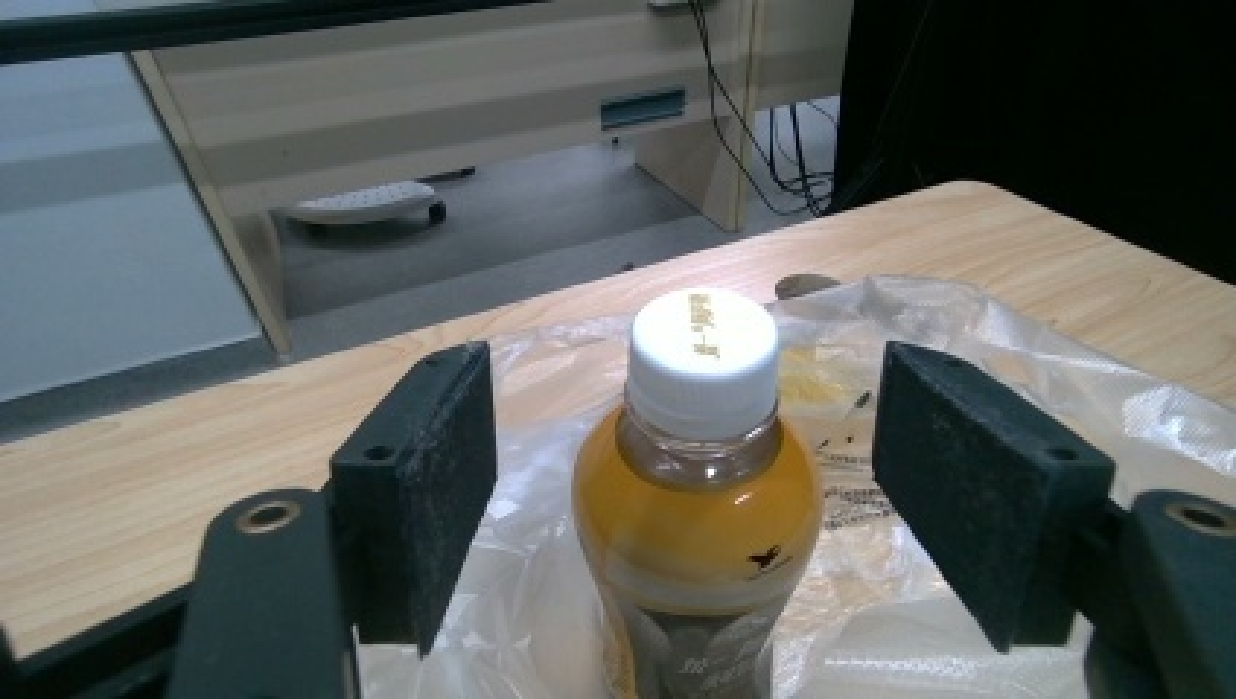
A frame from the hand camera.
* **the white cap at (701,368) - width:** 1.1 in
